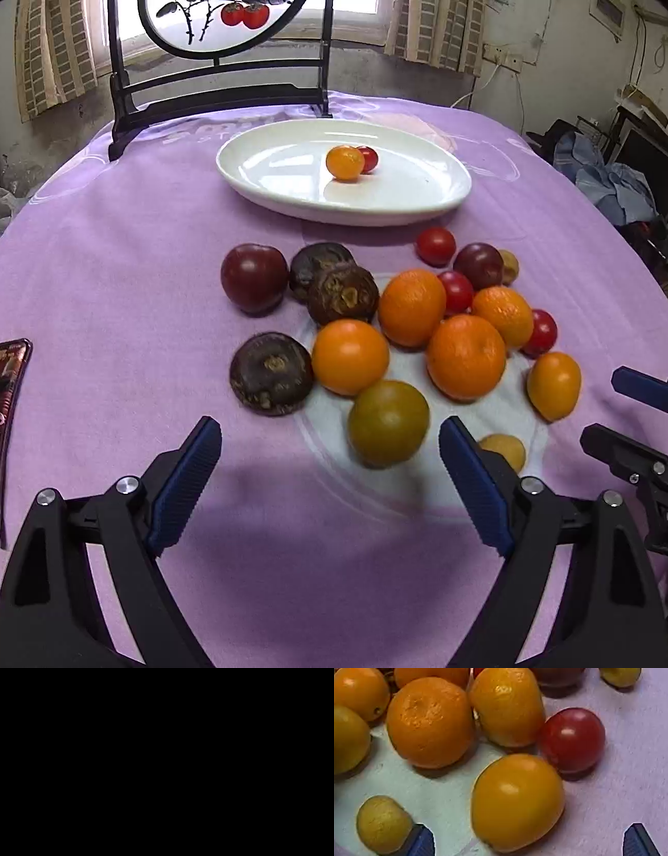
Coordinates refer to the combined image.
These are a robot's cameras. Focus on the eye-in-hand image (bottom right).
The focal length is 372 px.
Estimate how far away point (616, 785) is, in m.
0.172
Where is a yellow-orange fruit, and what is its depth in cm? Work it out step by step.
Location: (517, 801)
Edges: (478, 839), (551, 766)
Span in the image = √((551 − 478)² + (839 − 766)²) = 103 px
True span ≈ 4.2 cm
Distance = focal length × true span / span in the image = 372 × 4.2 / 103 = 15.2 cm
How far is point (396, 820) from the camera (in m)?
0.149
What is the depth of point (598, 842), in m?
0.154
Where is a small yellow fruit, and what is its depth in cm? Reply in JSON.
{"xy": [384, 824], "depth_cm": 14.6}
